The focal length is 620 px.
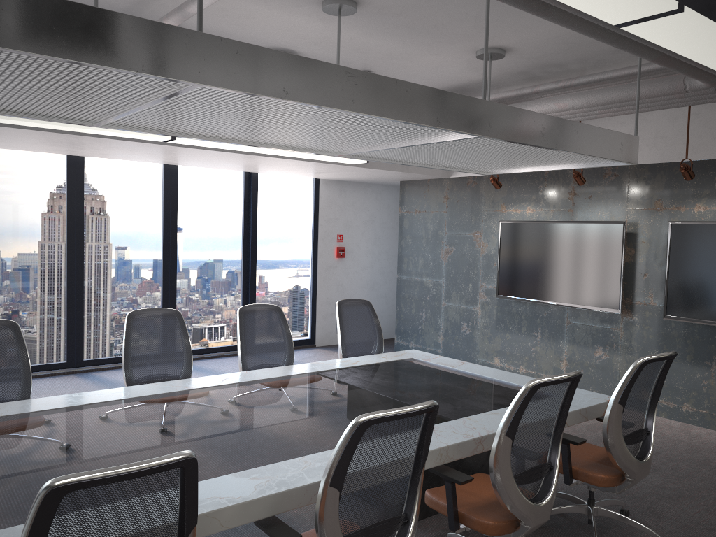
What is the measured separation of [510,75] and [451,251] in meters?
2.85

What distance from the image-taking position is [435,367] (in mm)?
4739

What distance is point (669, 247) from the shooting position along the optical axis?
5998mm

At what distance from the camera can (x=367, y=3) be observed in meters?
4.31

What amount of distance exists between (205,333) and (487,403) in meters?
5.48

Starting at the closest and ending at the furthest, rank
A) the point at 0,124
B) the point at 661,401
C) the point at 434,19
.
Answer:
the point at 434,19, the point at 0,124, the point at 661,401

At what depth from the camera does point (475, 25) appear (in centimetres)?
470

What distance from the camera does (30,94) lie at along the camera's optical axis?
2696 mm

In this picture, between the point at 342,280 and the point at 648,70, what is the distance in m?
5.69

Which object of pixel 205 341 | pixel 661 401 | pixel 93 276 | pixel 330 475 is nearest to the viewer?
pixel 330 475

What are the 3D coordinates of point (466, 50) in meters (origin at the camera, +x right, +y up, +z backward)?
(0.94, 1.88, -5.34)

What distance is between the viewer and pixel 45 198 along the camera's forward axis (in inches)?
279

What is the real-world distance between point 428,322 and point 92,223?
4571 mm

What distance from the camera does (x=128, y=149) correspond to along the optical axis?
6.39 meters

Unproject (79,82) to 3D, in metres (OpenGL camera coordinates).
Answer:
(-1.09, 0.73, -2.43)

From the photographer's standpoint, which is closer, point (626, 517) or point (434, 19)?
point (626, 517)

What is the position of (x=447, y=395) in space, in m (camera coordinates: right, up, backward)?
(0.56, -0.80, -3.92)

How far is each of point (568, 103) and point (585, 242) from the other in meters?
2.16

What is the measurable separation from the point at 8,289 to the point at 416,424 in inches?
243

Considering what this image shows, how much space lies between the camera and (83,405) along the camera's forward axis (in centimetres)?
346

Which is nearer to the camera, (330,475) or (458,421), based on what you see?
(330,475)

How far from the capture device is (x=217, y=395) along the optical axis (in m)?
3.76

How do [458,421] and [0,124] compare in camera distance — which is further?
[0,124]
